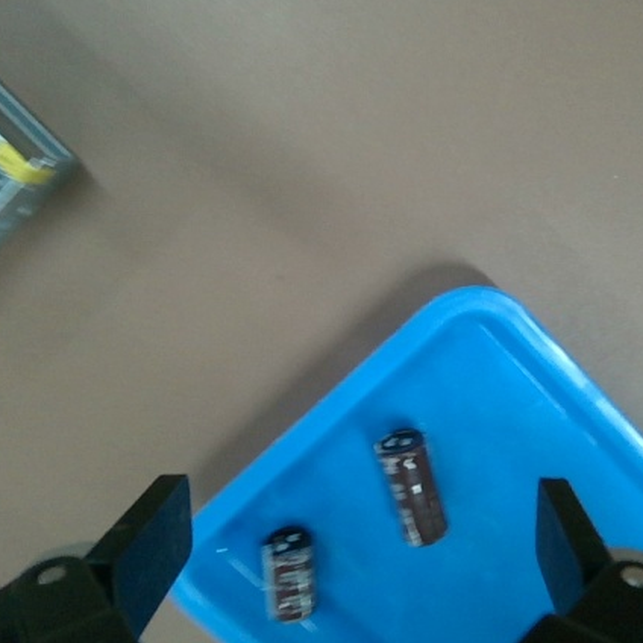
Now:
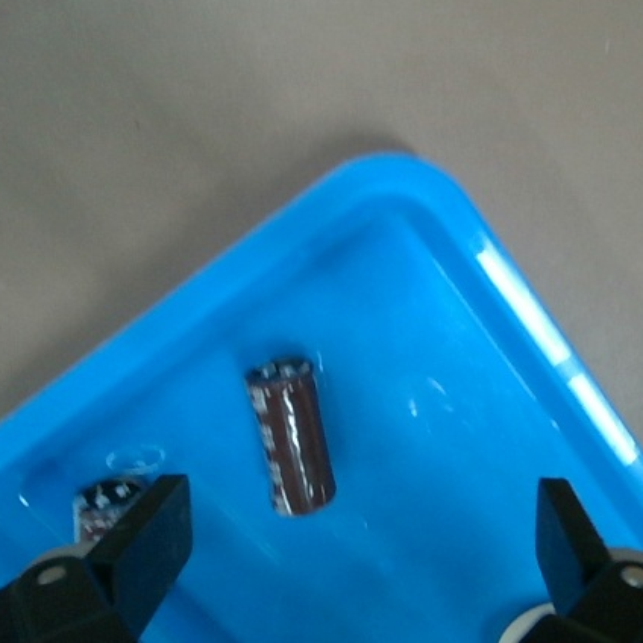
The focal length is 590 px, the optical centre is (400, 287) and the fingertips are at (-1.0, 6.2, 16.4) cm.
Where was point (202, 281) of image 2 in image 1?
[344, 390]
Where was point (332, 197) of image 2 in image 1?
[427, 322]
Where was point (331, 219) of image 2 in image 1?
[427, 337]
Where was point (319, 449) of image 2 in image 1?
[432, 495]
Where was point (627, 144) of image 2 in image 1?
[640, 246]
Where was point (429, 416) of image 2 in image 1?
[510, 461]
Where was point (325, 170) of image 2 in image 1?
[420, 306]
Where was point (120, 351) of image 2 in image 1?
[292, 443]
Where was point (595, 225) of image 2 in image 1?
[622, 307]
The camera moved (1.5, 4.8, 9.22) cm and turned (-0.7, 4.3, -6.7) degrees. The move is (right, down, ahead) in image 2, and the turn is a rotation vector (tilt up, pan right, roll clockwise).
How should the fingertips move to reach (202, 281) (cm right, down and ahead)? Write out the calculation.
Match in image 1: (344, 390)
Lens distortion: small
Without the rotation = (344, 390) rotated by (0.7, -4.3, 6.7) degrees = (288, 374)
Shift in y = 374 − 281 = 93 px
Pixels from centre = 374 − 287 = 87 px
Depth = (focal length × move down − pixels from centre × move ahead) / shift = (590 × 4.8 − 87 × 9.22) / 93 = (2832 − 802.14) / 93 = 2029.86 / 93 = 21.8 cm
Right of the camera = (x − centre x) × depth / focal length = (202 − 400) × 21.8 / 590 = -7.3 cm
Down from the camera = (y − centre y) × depth / focal length = (281 − 287) × 21.8 / 590 = -0.2 cm
Offset = (right, down, depth) − fingertips = (-7.3, -0.2, 21.8) − (-1.0, 6.2, 16.4) = (-6.3, -6.4, 5.4) cm
Between the fingers? no
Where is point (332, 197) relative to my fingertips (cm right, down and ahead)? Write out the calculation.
Match in image 1: (427, 322)
Lens distortion: small
Without the rotation = (427, 322) rotated by (0.7, -4.3, 6.7) degrees = (379, 315)
Shift in y = 315 − 197 = 118 px
Pixels from centre = 315 − 287 = 28 px
Depth = (focal length × move down − pixels from centre × move ahead) / shift = (590 × 4.8 − 28 × 9.22) / 118 = (2832 − 258.16) / 118 = 2573.84 / 118 = 21.8 cm
Right of the camera = (x − centre x) × depth / focal length = (332 − 400) × 21.8 / 590 = -2.5 cm
Down from the camera = (y − centre y) × depth / focal length = (197 − 287) × 21.8 / 590 = -3.3 cm
Offset = (right, down, depth) − fingertips = (-2.5, -3.3, 21.8) − (-1.0, 6.2, 16.4) = (-1.5, -9.5, 5.4) cm
Between the fingers? no
